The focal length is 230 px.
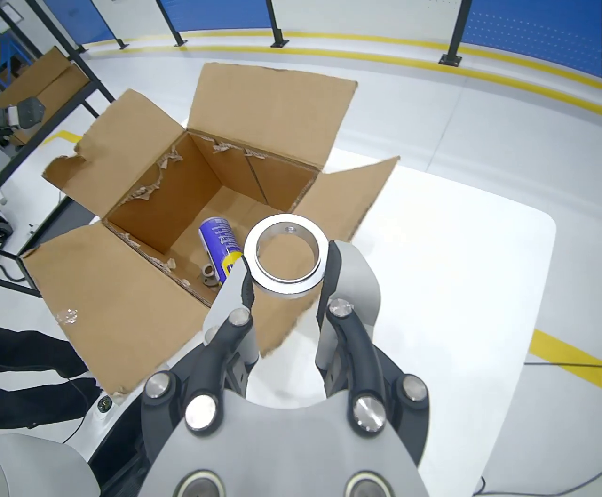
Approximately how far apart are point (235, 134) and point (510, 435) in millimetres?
1195

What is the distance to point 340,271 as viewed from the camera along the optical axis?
9.5cm

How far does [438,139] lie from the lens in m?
1.290

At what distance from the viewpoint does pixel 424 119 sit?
54.30 inches

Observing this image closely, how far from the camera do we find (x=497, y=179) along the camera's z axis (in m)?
1.112

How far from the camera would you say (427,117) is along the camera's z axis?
1380 millimetres

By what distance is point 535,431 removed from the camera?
680 mm

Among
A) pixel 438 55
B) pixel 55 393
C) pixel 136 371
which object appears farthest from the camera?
pixel 438 55

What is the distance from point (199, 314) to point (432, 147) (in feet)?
4.849

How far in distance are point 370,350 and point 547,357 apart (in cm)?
118.3

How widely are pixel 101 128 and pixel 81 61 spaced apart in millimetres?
546

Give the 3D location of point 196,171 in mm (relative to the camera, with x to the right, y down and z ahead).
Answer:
(-222, -161, 496)

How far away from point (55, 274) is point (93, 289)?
0.066 m

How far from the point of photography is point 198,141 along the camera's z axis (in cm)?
45.1

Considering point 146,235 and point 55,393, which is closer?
point 146,235

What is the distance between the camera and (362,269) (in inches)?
3.77

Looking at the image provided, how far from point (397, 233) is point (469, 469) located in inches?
14.08

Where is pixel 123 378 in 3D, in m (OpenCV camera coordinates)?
(-0.172, 0.131, 0.218)

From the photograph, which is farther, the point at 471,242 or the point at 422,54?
the point at 422,54

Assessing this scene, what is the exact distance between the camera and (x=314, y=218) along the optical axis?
262mm

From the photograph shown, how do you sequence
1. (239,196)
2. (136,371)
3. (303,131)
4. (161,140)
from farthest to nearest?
(239,196), (161,140), (303,131), (136,371)

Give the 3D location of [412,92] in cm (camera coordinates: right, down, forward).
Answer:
(78.3, -104.6, 151.1)

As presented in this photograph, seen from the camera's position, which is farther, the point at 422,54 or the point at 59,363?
the point at 422,54
